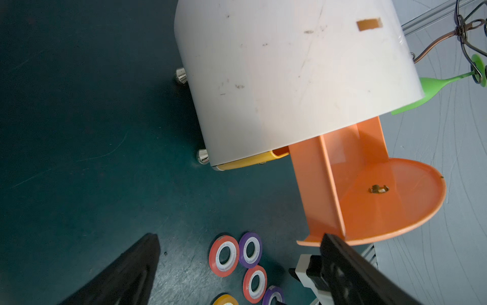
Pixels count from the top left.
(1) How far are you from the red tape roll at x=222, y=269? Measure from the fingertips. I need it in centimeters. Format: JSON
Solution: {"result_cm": 21.2}
